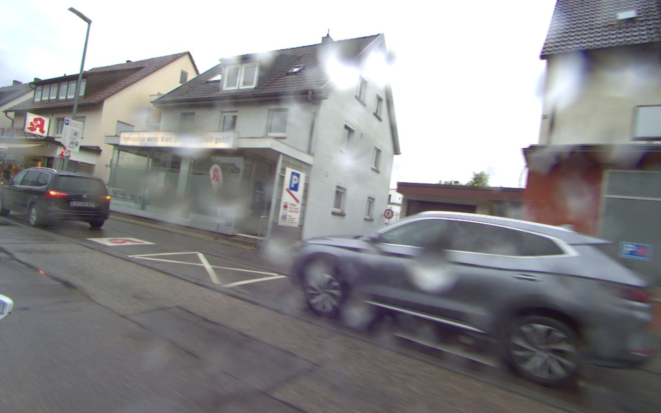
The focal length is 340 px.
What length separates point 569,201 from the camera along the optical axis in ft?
24.0

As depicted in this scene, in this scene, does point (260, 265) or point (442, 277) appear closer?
point (442, 277)

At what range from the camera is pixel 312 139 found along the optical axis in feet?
44.3

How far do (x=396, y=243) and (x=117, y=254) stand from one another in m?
6.44

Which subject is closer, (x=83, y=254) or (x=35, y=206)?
(x=83, y=254)

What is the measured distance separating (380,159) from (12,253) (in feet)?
53.0

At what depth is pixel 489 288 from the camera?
3844 millimetres

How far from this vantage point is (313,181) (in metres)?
13.6

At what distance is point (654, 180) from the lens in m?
6.59

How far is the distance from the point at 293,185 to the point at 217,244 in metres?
3.34

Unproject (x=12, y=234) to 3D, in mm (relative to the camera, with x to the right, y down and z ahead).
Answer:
(-7894, 446, 8384)

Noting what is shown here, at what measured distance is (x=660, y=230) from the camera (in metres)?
6.51

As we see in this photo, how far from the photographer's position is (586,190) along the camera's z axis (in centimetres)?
719

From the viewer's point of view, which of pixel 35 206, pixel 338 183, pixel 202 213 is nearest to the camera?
pixel 35 206

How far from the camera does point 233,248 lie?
33.9 ft

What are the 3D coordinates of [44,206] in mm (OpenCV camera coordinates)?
(-7946, -253, 9391)

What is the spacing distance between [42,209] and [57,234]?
114cm

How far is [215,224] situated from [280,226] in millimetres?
2456

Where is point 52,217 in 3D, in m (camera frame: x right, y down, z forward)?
(-8.11, 0.05, 9.85)

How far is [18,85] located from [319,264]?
166 ft

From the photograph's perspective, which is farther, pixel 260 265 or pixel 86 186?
pixel 86 186

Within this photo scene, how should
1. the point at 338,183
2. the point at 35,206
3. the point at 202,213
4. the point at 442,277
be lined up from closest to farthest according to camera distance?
the point at 442,277, the point at 35,206, the point at 202,213, the point at 338,183

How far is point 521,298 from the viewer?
3666mm
